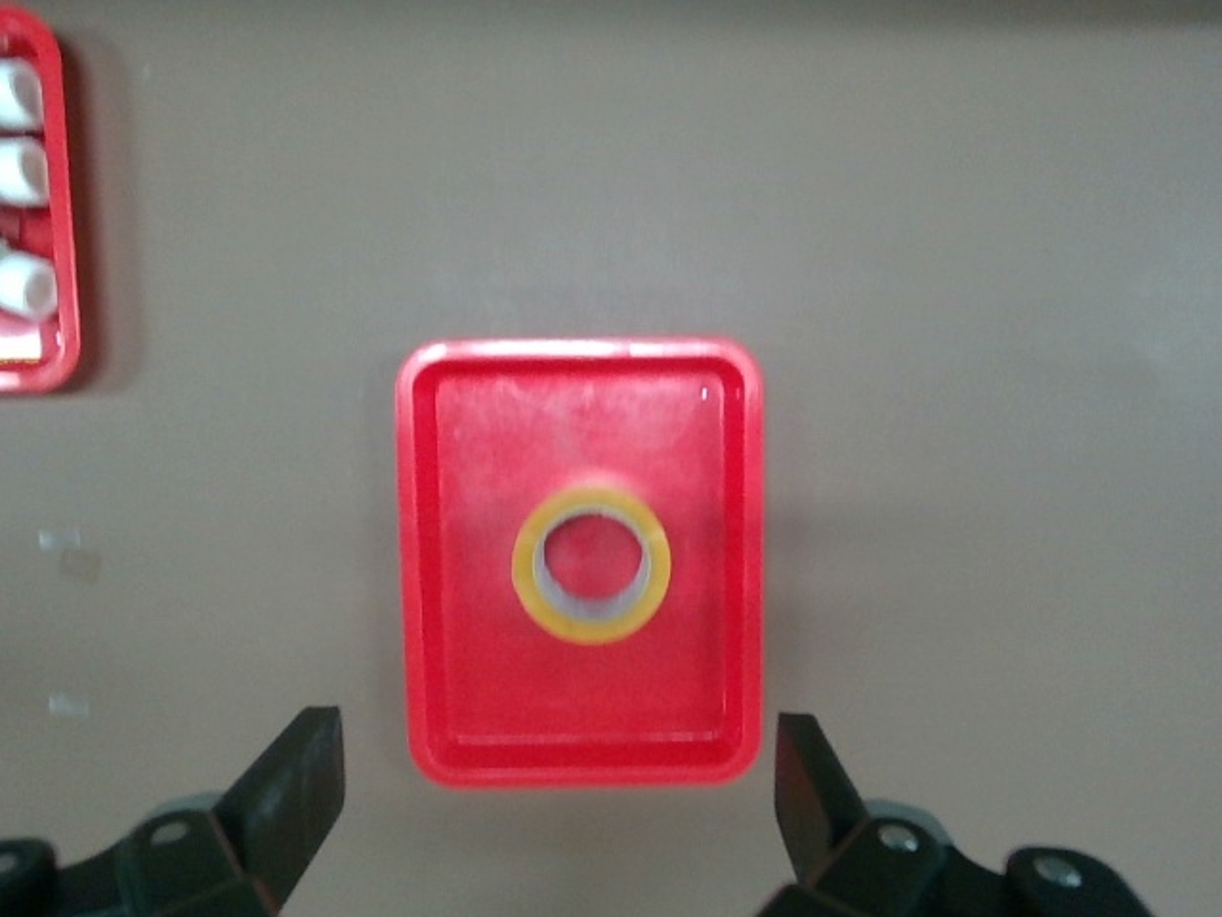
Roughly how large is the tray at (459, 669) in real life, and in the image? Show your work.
Real span ~ 33.2 cm
Edges: (579, 341), (579, 788)
Span in pixels = 788 - 341 = 447 px
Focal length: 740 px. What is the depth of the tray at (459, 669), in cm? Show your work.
Depth = focal length * real span / span in pixels = 740 * 33.2 / 447 = 55.0 cm
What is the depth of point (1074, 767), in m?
0.58
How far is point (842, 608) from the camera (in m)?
0.57
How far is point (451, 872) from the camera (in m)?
0.58
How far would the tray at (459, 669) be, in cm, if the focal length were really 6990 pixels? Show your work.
Depth = focal length * real span / span in pixels = 6990 * 33.2 / 447 = 519.2 cm
